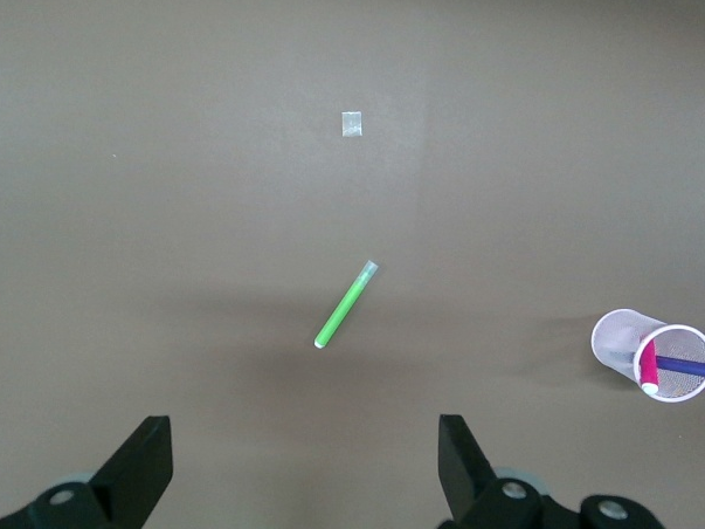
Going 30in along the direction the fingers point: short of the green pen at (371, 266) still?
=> no
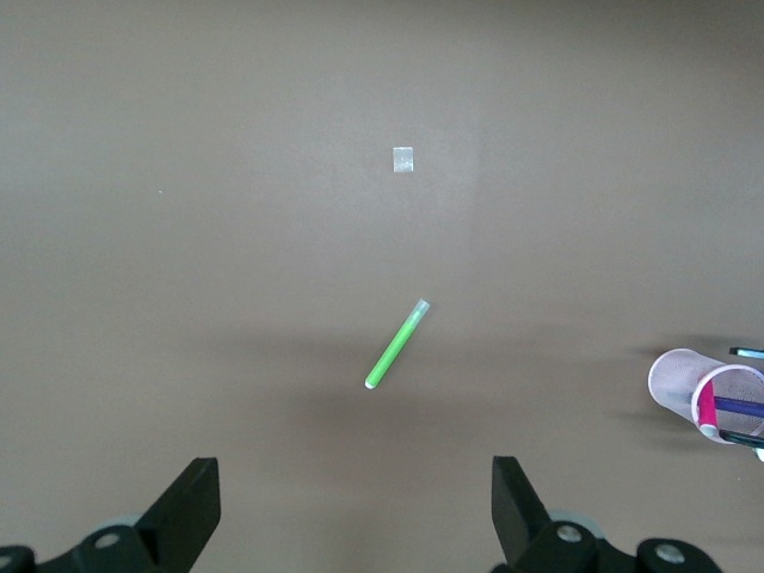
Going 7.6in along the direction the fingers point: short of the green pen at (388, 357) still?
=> yes
